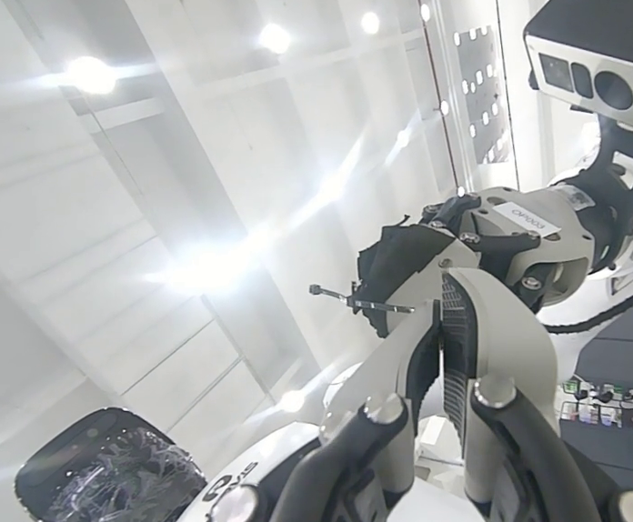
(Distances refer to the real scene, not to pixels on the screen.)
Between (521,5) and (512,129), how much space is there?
1825 mm

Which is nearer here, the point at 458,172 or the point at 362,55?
the point at 362,55

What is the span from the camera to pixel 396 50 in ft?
21.08

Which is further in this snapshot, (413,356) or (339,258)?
(339,258)

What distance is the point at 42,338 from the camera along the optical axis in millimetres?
4475

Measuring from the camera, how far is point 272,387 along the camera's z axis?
19.159ft

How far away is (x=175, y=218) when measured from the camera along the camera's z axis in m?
5.15

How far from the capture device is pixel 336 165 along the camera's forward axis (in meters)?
5.90

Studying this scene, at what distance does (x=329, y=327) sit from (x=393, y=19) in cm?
480.5

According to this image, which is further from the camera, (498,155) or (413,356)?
(498,155)

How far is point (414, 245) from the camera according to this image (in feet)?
0.56

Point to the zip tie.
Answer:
[362,304]

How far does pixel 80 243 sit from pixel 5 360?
3.701 ft

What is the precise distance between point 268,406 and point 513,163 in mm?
5715

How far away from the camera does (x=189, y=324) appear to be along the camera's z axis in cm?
510.8

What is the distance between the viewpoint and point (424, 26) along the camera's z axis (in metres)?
6.85

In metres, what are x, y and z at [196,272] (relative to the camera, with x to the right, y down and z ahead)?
(-1.252, 0.160, 5.286)

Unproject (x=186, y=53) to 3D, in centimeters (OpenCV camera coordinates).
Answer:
(-119.1, -211.2, 496.5)
